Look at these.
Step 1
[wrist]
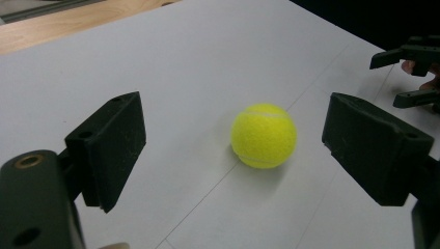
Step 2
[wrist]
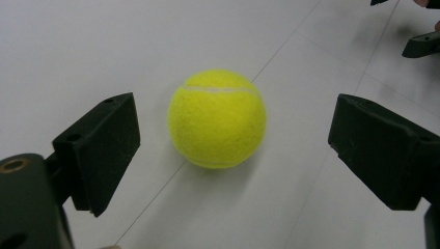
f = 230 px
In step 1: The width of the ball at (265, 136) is 6.3 cm.
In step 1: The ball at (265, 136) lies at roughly 20.4 cm from the camera.
